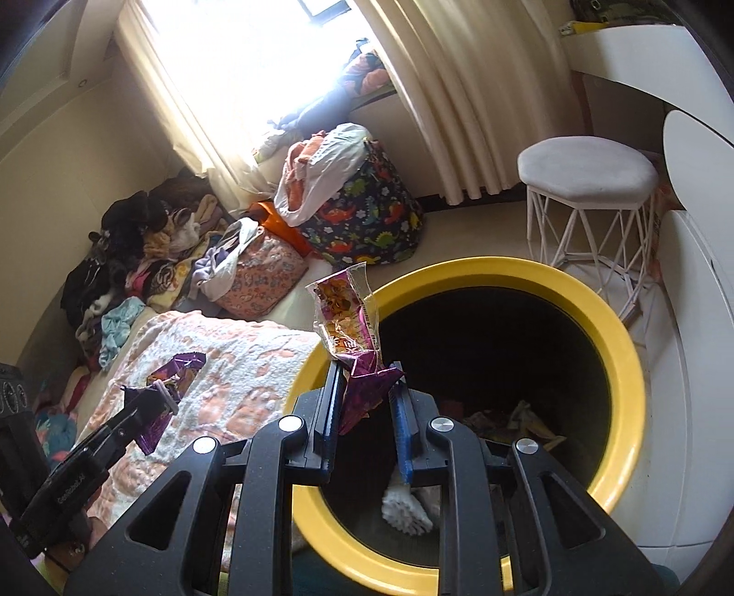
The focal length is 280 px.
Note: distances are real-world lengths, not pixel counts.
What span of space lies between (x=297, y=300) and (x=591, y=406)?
1366mm

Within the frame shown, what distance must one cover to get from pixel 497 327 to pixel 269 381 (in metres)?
0.25

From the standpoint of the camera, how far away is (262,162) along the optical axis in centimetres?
153.0

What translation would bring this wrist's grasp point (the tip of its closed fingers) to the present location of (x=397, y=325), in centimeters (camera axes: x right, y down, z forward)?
(3.0, -1.2, 14.8)

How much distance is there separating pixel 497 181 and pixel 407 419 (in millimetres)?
1190

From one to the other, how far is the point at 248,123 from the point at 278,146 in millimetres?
437

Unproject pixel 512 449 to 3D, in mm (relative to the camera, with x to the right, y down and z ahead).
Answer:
(42, 43, 64)

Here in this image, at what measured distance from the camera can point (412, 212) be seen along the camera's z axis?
3.913 ft

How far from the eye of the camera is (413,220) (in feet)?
3.93

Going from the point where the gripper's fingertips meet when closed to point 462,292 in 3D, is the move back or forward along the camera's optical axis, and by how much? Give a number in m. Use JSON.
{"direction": "forward", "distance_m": 0.126}

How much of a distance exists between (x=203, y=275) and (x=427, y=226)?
115.4 cm

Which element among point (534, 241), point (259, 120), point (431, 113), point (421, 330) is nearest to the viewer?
point (421, 330)

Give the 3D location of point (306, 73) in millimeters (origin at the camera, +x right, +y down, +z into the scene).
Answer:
(-350, -1349, 1236)

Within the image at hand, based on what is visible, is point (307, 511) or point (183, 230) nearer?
point (307, 511)

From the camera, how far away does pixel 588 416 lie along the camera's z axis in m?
0.15

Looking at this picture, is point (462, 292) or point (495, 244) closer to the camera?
point (462, 292)

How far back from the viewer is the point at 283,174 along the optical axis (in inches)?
43.64

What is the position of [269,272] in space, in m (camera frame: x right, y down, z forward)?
(-0.499, -0.149, 1.405)

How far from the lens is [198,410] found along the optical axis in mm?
307

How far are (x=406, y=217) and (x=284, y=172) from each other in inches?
22.30

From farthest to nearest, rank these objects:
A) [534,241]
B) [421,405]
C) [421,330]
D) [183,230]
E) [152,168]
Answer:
[152,168]
[183,230]
[534,241]
[421,330]
[421,405]

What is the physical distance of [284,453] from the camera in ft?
0.22

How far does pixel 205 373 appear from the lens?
1.206 feet

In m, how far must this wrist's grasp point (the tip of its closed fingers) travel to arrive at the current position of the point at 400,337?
0.15

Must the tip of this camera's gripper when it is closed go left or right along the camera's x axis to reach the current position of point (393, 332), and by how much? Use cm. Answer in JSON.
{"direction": "right", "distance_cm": 2.7}

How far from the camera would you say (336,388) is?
0.328ft

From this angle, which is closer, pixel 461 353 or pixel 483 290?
pixel 483 290
